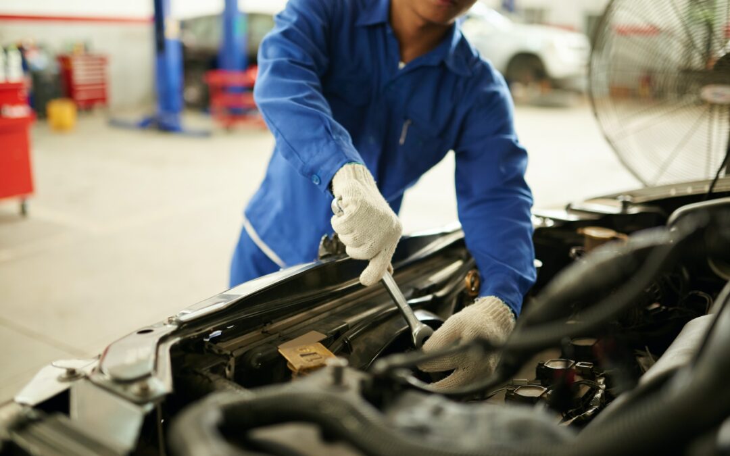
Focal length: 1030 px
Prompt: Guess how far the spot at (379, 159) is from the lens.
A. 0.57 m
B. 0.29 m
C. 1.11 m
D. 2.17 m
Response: D.

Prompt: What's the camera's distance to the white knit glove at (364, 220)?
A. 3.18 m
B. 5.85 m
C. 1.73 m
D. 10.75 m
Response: C.

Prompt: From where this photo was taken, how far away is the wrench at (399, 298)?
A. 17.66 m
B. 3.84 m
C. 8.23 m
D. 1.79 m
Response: D.

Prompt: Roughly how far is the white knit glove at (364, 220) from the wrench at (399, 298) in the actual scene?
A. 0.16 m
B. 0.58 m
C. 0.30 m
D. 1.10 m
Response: A.

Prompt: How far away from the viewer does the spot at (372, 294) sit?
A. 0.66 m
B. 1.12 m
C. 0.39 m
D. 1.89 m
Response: D.

